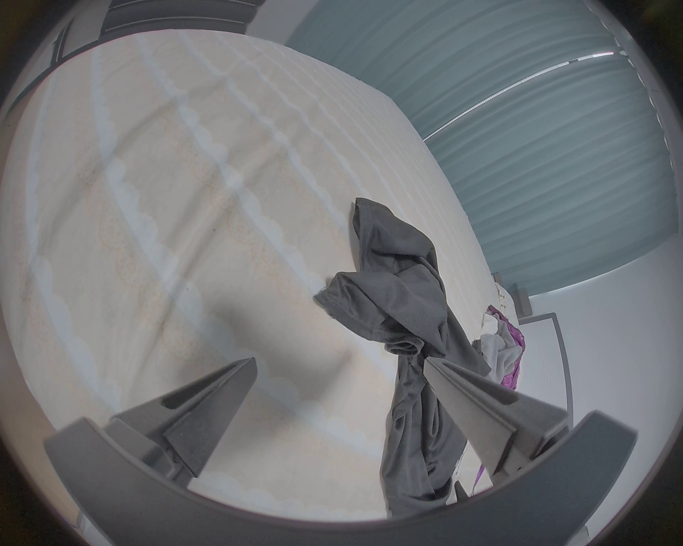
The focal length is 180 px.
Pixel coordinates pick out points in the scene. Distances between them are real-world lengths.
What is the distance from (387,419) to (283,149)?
0.981 feet

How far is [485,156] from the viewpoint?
0.969m

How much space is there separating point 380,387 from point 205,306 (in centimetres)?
16.7

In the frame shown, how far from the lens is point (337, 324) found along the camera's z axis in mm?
152

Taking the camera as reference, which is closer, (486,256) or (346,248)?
(346,248)

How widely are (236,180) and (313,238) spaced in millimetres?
81

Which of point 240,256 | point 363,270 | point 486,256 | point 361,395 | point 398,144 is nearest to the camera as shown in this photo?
point 240,256

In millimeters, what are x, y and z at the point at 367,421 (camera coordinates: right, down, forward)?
(25, 137, 140)

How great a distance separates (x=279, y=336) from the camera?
0.118 meters

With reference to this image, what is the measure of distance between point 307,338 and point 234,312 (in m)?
0.055

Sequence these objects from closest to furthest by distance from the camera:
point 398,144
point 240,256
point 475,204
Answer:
point 240,256, point 398,144, point 475,204

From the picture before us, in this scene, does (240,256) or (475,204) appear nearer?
(240,256)

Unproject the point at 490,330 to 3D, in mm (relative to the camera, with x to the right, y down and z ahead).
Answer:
(491, 188, 486)

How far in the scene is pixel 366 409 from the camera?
14.4 centimetres

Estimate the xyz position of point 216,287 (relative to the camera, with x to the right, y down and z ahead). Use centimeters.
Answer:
(-7.6, 0.9, 10.0)

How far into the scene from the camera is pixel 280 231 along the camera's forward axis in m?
0.141

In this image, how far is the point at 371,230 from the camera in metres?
0.182

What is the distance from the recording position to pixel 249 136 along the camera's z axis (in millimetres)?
141

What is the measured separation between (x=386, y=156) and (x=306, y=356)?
39.2cm

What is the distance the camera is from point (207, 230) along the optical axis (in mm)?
104

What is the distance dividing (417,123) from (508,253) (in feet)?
4.260

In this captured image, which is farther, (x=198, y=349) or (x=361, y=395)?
(x=361, y=395)

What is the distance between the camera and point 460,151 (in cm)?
104.2
